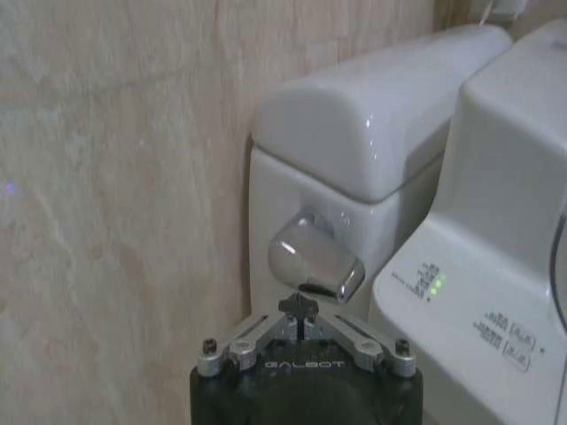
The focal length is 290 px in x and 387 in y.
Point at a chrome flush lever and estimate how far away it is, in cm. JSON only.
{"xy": [316, 261], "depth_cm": 21.5}
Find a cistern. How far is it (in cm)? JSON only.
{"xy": [372, 133], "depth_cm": 20.9}
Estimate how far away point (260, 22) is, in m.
0.314
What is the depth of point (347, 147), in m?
0.220
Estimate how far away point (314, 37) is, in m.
0.382
